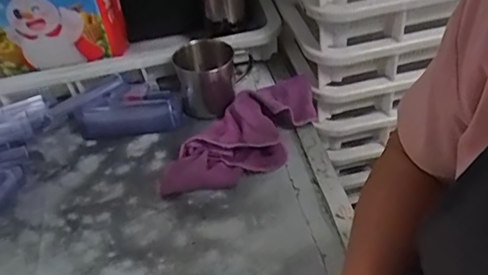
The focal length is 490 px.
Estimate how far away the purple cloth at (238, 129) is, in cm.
61.4
